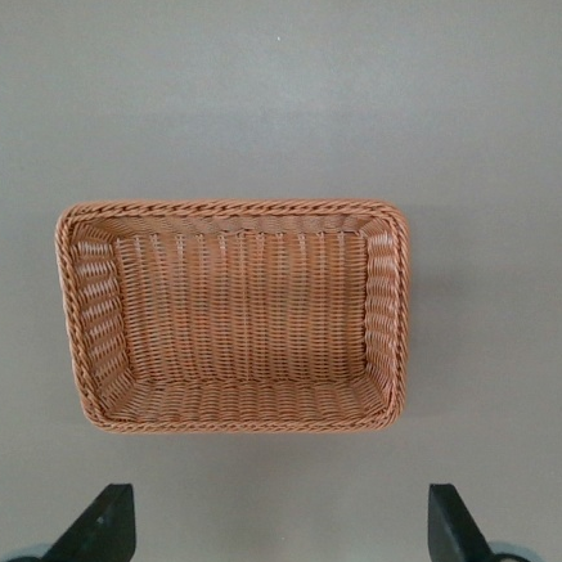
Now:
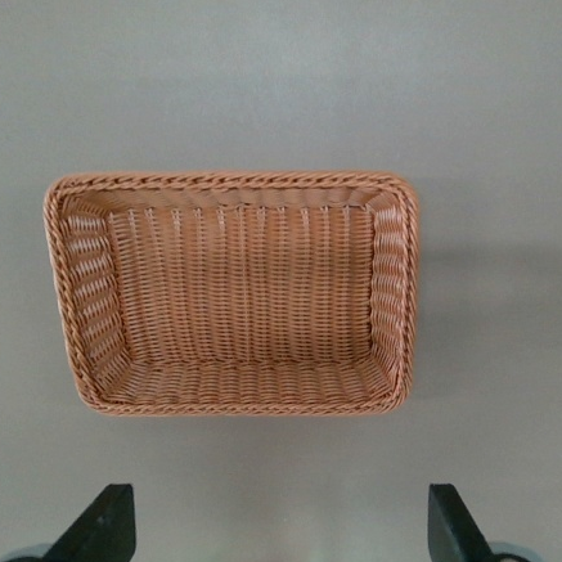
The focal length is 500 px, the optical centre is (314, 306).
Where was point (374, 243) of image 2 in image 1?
[368, 267]
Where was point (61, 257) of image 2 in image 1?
[70, 280]
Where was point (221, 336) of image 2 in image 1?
[222, 356]
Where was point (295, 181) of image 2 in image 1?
[292, 209]
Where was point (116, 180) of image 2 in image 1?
[124, 208]
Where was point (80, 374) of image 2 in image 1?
[85, 393]
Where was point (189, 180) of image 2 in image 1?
[193, 208]
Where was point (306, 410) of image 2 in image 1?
[303, 427]
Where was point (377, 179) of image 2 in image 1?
[369, 206]
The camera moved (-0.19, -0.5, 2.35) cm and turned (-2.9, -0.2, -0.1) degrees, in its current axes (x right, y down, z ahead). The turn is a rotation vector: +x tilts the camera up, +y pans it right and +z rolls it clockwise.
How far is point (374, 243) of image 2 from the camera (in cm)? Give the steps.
In image 1: (368, 267)
Lens distortion: small
Without the rotation = (368, 267) rotated by (2.9, 0.2, 0.1) degrees = (370, 241)
Shift in x = 370 − 374 = -4 px, too small to triangulate
Estimated depth ≈ 51.7 cm
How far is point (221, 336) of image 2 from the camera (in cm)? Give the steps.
In image 1: (222, 356)
Lens distortion: small
Without the rotation = (222, 356) rotated by (2.9, 0.2, 0.1) degrees = (224, 330)
Shift in y = 330 − 336 = -6 px, too small to triangulate
Estimated depth ≈ 55.2 cm
